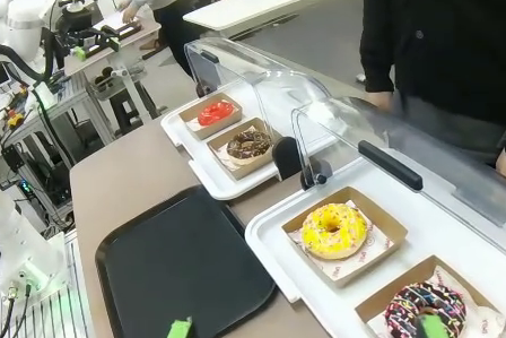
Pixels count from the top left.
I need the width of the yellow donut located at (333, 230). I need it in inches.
3.6
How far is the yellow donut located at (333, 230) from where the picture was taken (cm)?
59.9
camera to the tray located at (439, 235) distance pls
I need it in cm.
55.7
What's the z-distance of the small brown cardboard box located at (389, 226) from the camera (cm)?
57.0
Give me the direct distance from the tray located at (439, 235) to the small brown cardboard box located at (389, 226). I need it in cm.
7.6
